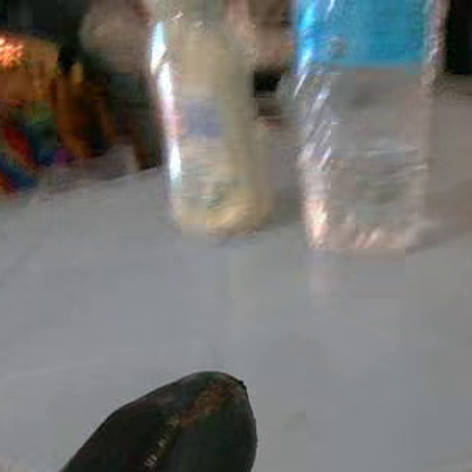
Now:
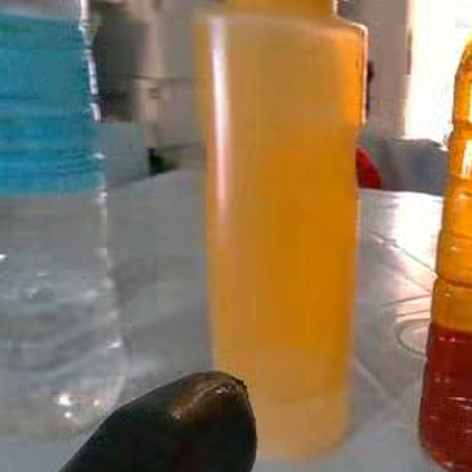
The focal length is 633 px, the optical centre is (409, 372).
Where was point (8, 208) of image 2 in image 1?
[376, 76]
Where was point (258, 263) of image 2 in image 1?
out of view
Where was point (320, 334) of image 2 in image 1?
out of view
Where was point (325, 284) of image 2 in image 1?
out of view
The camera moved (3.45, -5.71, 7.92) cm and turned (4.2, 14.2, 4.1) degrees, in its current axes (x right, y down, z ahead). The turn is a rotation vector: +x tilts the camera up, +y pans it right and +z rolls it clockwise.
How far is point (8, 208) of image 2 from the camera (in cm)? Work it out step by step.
Same point in image 1: (376, 76)
Lens distortion: small
With the camera's turn undone = (376, 76) rotated by (-4.2, -14.2, -4.1) degrees = (197, 127)
Parallax in x = 197 - 8 = 189 px
Pixels from centre = 197 - 409 = -212 px
Depth = (focal length · move right - pixels from centre · move ahead) / parallax = (633 · 3.45 - (-212) · 7.92) / 189 = (2183.85 - (-1679.04)) / 189 = 3862.89 / 189 = 20.4 cm
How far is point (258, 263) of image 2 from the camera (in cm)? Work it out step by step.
Same point in image 1: out of view, so can't triangulate
Estimated depth ≈ 21.0 cm
